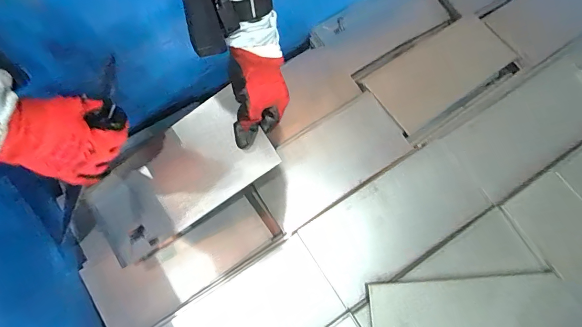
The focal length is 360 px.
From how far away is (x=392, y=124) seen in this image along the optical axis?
61.4 cm

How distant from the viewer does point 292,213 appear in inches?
22.07

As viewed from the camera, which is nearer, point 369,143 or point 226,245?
point 226,245

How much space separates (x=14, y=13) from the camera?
0.369m

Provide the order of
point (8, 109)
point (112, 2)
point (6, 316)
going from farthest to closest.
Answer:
point (112, 2) > point (6, 316) > point (8, 109)

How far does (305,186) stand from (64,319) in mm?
365

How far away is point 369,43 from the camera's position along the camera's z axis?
725 mm

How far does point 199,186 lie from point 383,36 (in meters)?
0.503

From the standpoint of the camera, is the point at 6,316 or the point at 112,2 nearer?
the point at 6,316

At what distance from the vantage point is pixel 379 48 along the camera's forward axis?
724mm

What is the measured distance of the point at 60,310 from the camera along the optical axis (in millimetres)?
440

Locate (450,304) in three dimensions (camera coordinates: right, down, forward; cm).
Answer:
(21.3, 18.8, 47.4)

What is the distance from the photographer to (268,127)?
437 mm

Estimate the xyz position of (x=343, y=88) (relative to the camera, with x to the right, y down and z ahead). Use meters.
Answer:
(0.097, -0.138, 0.654)

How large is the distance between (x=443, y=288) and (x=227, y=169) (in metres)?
0.331

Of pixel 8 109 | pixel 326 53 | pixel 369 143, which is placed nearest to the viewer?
pixel 8 109

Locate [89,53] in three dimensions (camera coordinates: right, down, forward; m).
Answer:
(-0.252, -0.138, 0.447)

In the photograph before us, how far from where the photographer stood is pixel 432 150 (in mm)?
537

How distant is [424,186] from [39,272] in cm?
52.6

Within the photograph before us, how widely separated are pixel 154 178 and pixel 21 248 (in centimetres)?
17.6

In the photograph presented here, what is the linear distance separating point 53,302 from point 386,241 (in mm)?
435

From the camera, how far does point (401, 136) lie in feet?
1.986
